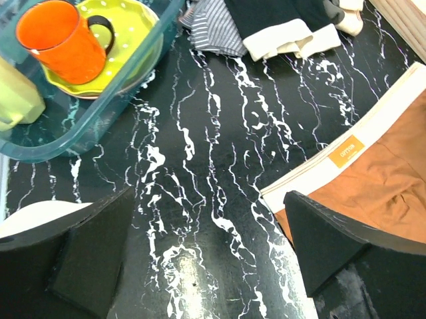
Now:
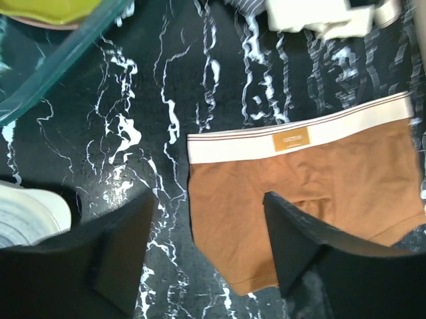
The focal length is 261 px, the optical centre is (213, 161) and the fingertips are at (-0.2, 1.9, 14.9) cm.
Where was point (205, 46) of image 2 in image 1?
[206, 86]
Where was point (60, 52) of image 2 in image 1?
[96, 102]
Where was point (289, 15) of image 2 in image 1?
[262, 45]
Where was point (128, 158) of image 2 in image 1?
[156, 176]
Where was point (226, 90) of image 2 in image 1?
[228, 112]
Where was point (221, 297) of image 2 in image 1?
[255, 302]
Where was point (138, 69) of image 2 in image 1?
[159, 112]
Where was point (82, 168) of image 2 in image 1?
[123, 188]
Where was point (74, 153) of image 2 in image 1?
[117, 178]
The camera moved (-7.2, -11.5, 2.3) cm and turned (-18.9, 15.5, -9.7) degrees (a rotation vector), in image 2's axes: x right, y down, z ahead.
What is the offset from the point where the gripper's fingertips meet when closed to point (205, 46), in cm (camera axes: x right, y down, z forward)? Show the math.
Same point in image 1: (206, 86)
Lens distortion: small
With the camera's turn undone = (206, 86) rotated by (18.9, -15.5, 9.7) degrees = (149, -34)
Disparity in y = -34 - 46 = -80 px
Pixels from centre = -34 - 161 = -195 px
Depth = (focal length × move down - pixels from centre × move ahead) / disparity = (261 × (-11.5) - (-195) × 2.3) / (-80) = (-3001.5 - (-448.5)) / (-80) = -2553 / (-80) = 31.9 cm
Right of the camera ≈ -1.1 cm
Down from the camera ≈ -14.2 cm
Offset = (right, down, depth) - fingertips = (-1.1, -14.2, 31.9) - (-0.2, 1.9, 14.9) = (-0.9, -16.1, 17.0) cm
Between the fingers? no
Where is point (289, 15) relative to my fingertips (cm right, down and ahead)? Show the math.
Same point in image 1: (262, 45)
Lens distortion: small
With the camera's turn undone = (262, 45) rotated by (18.9, -15.5, 9.7) degrees = (225, -69)
Disparity in y = -69 - 15 = -84 px
Pixels from centre = -69 - 161 = -230 px
Depth = (focal length × move down - pixels from centre × move ahead) / disparity = (261 × (-11.5) - (-230) × 2.3) / (-84) = (-3001.5 - (-529)) / (-84) = -2472.5 / (-84) = 29.4 cm
Right of the camera ≈ 8.7 cm
Down from the camera ≈ -16.8 cm
Offset = (right, down, depth) - fingertips = (8.7, -16.8, 29.4) - (-0.2, 1.9, 14.9) = (8.9, -18.7, 14.5) cm
Between the fingers? no
